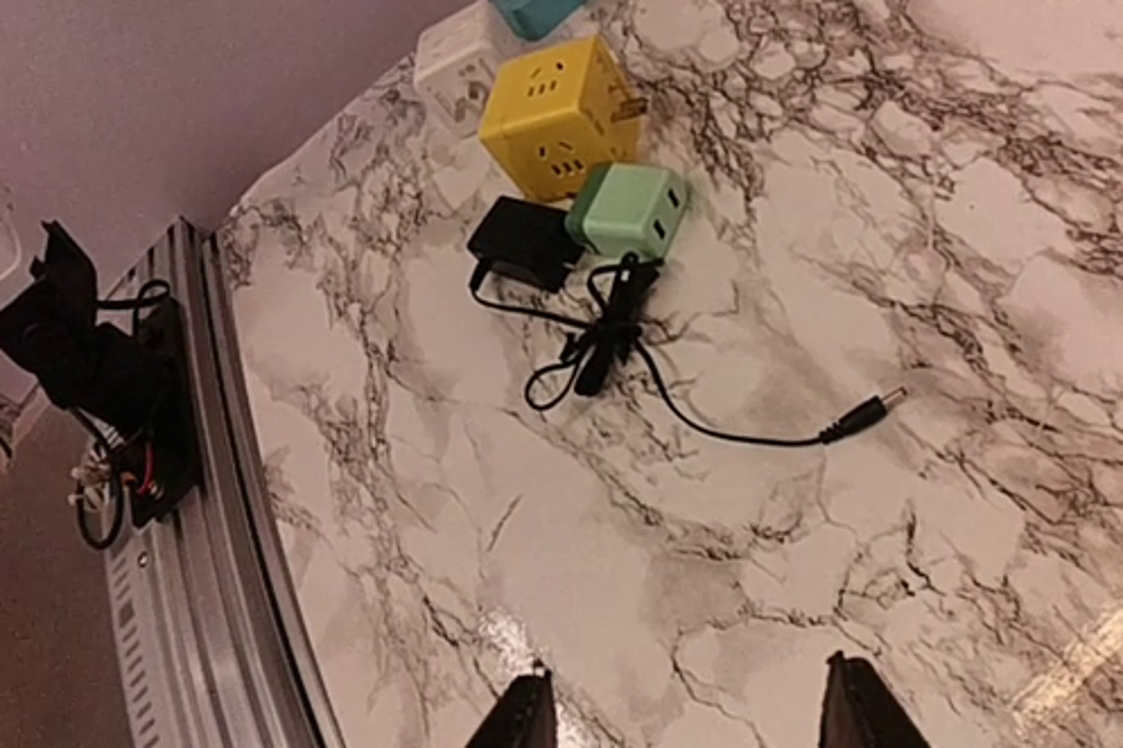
Would a ruler show the small green cube socket at (629, 206) as wider than 9 cm? True or false? Answer: False.
Judging by the image, how wide do you think the yellow cube socket at (563, 114) is? In cm, please. Round it. Answer: ~8 cm.
How far back from the lens is the yellow cube socket at (563, 114)? In cm, please. Round it. Answer: ~36 cm.
